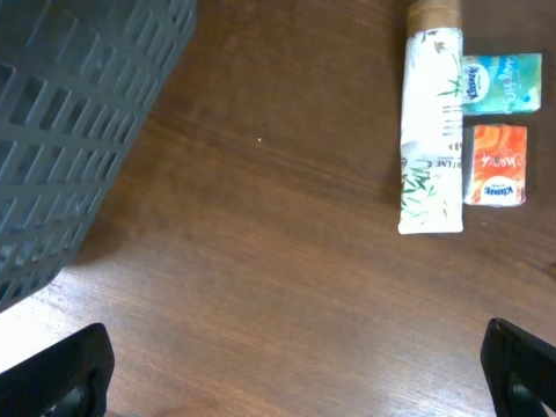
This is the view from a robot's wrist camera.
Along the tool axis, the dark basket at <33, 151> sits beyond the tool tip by 14.5 cm.
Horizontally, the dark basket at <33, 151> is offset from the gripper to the left.
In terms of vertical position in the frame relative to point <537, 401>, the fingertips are further up.
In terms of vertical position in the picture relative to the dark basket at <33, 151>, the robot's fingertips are further down.
